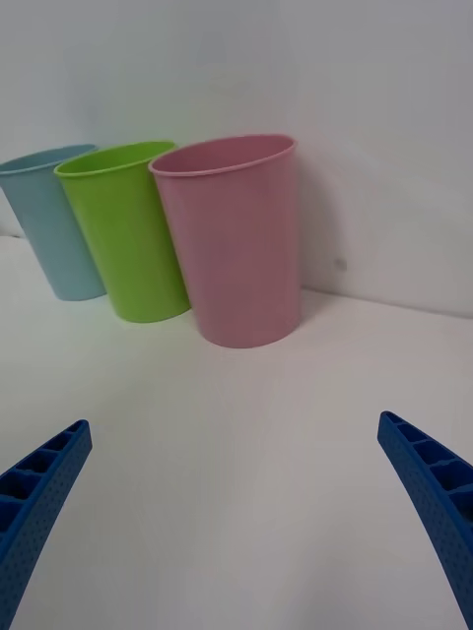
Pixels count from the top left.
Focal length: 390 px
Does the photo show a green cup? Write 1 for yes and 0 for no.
1
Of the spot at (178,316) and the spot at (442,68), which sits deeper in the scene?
spot at (178,316)
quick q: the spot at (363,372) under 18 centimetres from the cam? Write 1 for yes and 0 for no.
0
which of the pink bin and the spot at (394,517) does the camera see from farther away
pink bin
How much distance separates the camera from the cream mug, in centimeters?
no cream mug in this image
